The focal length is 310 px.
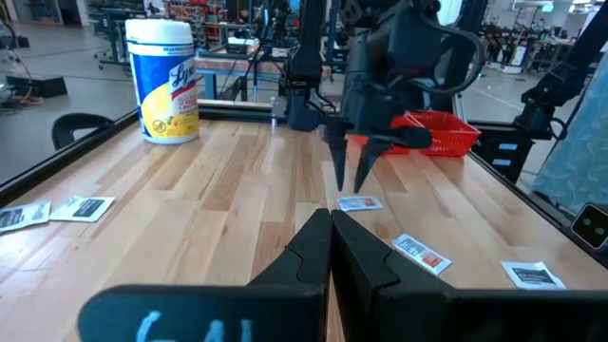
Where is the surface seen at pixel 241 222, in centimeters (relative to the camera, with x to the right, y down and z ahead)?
(-8.1, 6.1, 38.7)

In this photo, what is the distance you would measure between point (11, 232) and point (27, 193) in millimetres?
90

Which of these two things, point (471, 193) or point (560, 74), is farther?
point (560, 74)

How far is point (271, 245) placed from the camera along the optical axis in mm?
352

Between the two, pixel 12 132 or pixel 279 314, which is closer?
pixel 279 314

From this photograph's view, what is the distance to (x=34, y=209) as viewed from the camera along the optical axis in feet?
1.240

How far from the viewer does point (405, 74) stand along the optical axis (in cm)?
34.3

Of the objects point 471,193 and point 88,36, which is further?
point 88,36

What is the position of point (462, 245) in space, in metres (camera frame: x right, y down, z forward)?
(0.190, 0.087, 0.373)

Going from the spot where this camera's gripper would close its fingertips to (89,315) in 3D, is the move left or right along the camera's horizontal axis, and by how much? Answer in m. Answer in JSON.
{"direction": "left", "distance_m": 0.035}

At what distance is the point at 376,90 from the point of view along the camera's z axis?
0.356 m

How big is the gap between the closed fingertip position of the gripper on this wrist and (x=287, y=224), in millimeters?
285

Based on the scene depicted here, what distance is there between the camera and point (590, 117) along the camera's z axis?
210.8 cm

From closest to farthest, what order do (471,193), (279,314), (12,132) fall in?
(279,314), (471,193), (12,132)

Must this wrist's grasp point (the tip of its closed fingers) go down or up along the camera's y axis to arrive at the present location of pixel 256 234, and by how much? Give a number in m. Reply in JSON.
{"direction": "down", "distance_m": 0.052}

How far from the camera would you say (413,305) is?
0.046 m

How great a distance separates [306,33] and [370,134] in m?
0.340

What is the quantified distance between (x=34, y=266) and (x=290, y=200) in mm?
287

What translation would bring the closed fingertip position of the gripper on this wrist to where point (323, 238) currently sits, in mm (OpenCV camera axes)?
(-6, -2, -30)

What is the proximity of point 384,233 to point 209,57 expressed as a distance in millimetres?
1515

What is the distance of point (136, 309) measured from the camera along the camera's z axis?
34 mm

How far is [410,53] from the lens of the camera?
323 mm

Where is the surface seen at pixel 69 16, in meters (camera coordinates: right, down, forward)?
(-3.894, -2.596, 5.006)

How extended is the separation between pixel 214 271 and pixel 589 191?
284.8 cm

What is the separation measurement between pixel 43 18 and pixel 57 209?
655.8cm

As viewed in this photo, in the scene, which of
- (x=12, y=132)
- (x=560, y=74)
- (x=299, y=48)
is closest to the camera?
(x=299, y=48)

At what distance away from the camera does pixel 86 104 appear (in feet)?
10.530
